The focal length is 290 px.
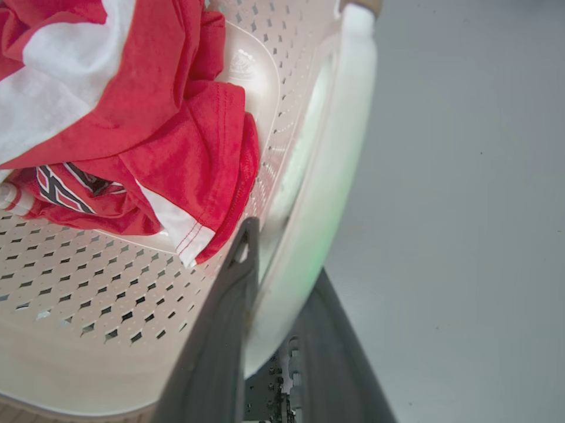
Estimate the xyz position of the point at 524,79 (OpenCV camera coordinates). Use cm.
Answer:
(29.3, -16.1, 35.4)

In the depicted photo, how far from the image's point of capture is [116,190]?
224mm

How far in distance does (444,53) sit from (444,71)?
0.079 feet

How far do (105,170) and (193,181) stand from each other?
6.3cm

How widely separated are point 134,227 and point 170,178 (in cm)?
6.3

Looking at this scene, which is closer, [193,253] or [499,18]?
[193,253]

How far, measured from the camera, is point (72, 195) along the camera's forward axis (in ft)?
0.70

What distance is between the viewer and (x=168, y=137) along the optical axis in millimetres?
199

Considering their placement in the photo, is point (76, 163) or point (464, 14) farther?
point (464, 14)

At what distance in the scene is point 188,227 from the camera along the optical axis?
21.7 centimetres

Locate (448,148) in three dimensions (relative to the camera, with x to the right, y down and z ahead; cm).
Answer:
(19.1, -7.3, 34.2)

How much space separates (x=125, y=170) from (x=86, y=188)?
0.04m

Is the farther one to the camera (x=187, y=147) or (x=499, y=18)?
(x=499, y=18)

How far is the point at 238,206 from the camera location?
9.05 inches

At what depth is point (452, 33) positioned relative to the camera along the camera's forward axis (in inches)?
13.90

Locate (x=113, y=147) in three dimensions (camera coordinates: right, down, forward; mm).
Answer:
(-115, -44, 188)

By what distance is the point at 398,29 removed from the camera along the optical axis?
346 mm

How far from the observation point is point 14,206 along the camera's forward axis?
212mm

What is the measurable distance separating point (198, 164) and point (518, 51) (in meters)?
0.41

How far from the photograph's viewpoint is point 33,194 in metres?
0.22

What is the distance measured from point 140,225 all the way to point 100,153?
6.9 centimetres
